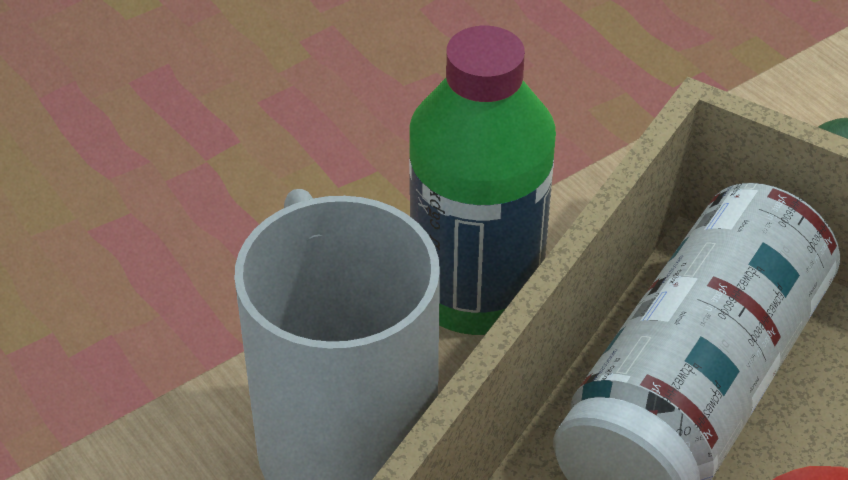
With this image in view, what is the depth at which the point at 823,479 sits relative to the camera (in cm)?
54.5

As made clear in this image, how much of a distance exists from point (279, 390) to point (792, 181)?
0.815 ft

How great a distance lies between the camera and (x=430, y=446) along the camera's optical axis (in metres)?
0.552

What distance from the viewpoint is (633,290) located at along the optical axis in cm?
69.7

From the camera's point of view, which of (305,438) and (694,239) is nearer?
(305,438)

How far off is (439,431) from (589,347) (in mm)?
137

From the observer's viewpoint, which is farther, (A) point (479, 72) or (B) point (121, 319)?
(B) point (121, 319)

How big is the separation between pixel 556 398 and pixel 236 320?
0.857 m

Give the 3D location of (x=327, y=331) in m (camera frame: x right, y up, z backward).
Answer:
(-0.039, -0.037, -0.642)

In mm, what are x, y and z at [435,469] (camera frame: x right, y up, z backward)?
(4, -82, -563)

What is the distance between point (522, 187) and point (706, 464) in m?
0.128

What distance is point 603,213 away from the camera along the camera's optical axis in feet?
2.063

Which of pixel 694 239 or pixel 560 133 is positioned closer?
pixel 694 239

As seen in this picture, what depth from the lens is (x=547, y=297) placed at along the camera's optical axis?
0.599m

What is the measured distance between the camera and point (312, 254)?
1.990 feet

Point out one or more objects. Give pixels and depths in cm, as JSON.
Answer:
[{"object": "jar", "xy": [701, 342], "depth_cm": 59.9}]

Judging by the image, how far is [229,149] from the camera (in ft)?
5.378

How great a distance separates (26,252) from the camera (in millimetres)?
1540
